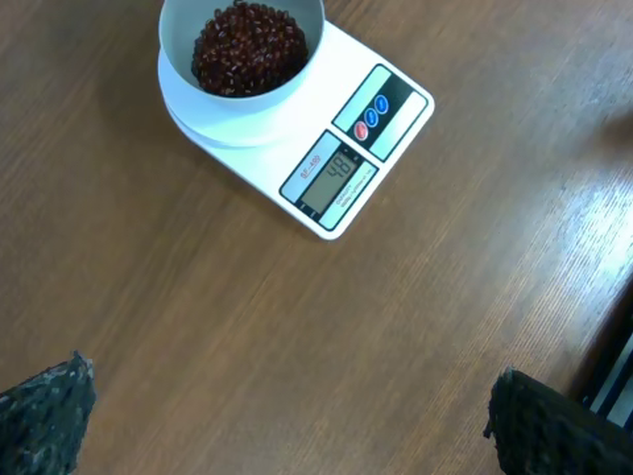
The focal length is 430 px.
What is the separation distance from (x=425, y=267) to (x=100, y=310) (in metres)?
0.278

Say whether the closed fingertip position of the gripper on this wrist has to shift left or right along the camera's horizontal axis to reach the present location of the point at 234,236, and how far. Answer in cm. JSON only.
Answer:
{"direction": "left", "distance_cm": 6.6}

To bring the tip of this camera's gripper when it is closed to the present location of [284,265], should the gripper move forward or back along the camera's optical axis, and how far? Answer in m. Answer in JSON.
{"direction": "forward", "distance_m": 0.267}

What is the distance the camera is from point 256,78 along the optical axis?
33.4 centimetres

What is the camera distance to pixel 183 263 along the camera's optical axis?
36.4 centimetres

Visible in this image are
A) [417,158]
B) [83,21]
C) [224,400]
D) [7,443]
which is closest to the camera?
[7,443]

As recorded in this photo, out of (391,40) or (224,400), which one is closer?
(224,400)

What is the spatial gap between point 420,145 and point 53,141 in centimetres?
33.3

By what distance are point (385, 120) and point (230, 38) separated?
0.143 metres

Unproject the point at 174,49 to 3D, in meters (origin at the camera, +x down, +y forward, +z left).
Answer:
(-0.142, 0.319, 0.108)

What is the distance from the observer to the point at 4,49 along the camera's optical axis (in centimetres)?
40.0

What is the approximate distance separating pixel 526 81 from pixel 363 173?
0.566 ft

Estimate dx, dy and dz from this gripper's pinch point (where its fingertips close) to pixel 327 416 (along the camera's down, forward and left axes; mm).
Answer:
(109, 248, -14)

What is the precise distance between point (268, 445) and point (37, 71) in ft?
1.315

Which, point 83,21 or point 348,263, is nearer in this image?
point 348,263

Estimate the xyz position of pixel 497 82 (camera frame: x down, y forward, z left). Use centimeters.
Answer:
(-13.7, 38.5, -16.0)

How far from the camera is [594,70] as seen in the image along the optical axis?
385 millimetres

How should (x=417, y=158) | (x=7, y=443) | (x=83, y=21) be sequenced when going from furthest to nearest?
(x=83, y=21)
(x=417, y=158)
(x=7, y=443)

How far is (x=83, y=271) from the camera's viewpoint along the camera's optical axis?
36.4 cm

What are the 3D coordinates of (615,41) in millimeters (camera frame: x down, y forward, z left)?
(-174, 389, -265)

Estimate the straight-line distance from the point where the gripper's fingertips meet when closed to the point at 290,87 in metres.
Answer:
0.258

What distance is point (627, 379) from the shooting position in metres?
0.327

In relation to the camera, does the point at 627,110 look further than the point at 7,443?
Yes

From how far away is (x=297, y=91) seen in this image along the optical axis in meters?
0.340

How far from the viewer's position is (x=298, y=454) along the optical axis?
33.9 cm

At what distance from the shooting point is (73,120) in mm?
387

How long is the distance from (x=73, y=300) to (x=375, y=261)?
262 millimetres
